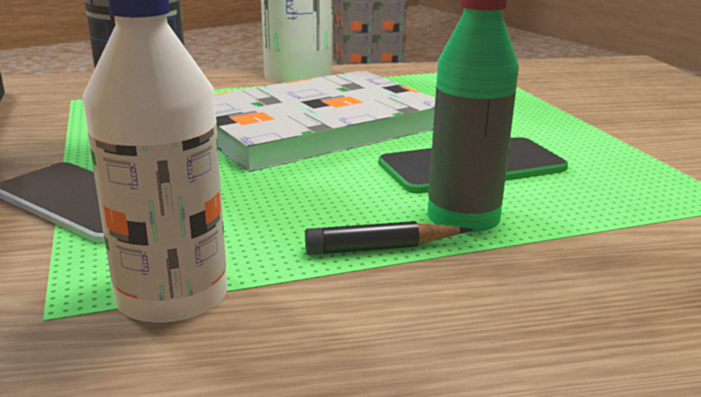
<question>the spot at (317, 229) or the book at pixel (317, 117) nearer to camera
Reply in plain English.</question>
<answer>The spot at (317, 229) is the nearer one.</answer>
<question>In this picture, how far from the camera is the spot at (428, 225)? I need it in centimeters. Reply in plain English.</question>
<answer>Estimated at 48.1 centimeters.</answer>
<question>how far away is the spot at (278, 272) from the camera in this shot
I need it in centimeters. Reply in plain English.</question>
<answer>It's 45.1 centimeters away.</answer>
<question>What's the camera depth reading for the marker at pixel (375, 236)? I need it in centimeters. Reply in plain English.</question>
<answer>Approximately 46.9 centimeters.</answer>
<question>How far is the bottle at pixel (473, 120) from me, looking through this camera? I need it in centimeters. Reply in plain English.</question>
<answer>Approximately 47.0 centimeters.</answer>
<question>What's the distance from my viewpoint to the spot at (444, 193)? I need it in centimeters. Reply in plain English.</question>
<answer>Around 50.1 centimeters.</answer>
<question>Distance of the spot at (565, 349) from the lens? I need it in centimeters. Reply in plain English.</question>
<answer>The depth is 38.3 centimeters.</answer>
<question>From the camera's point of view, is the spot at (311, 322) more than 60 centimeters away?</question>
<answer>nope</answer>
